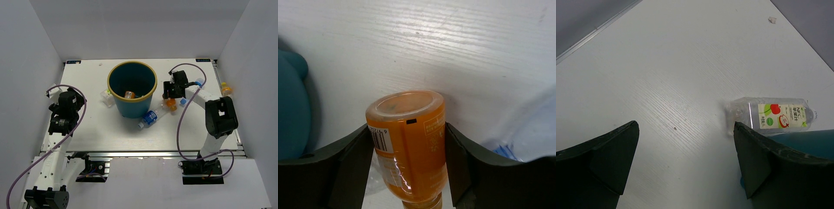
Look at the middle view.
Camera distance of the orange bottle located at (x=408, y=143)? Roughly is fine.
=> That's 4 in.
